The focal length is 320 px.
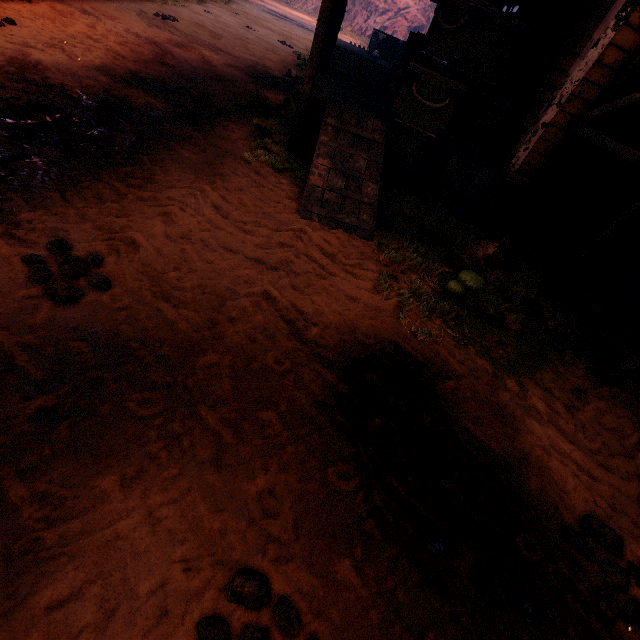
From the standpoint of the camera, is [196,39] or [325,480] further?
[196,39]

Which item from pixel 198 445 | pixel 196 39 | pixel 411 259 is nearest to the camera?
pixel 198 445

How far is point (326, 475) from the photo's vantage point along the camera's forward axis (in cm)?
214

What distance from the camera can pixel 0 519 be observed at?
154 centimetres

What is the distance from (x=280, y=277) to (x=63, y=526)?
2.48 metres

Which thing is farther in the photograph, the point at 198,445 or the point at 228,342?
the point at 228,342

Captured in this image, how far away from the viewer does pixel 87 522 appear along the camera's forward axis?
1.62 m

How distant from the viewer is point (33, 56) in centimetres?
534

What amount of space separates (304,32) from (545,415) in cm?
2835

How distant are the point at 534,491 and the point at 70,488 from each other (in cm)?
318

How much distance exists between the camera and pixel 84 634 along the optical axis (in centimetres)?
137

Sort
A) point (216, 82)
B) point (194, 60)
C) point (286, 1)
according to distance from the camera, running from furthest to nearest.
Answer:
point (286, 1), point (194, 60), point (216, 82)

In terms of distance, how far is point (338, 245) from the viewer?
4.16 metres

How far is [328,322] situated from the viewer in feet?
10.3

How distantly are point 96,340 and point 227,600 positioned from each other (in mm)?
1832

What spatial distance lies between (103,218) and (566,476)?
16.0ft

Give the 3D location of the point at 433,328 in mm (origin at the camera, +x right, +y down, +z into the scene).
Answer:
(1273, 95, 3590)

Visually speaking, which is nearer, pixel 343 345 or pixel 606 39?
pixel 343 345

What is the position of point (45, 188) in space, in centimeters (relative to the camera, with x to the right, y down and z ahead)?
(-277, -133, 323)

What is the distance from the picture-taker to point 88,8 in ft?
28.2

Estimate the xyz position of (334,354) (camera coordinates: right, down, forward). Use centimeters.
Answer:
(13, 31, 287)

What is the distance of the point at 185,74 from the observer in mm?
7246

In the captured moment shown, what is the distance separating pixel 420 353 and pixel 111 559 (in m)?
2.77
